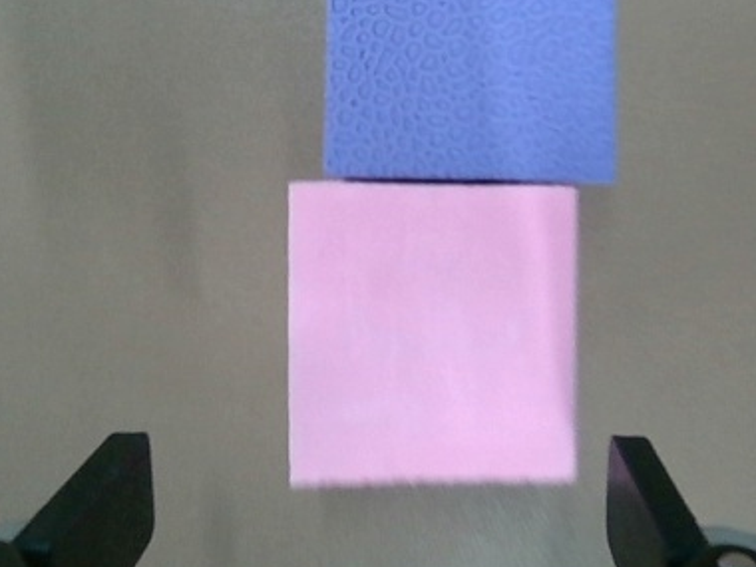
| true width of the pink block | 5.8 cm. |
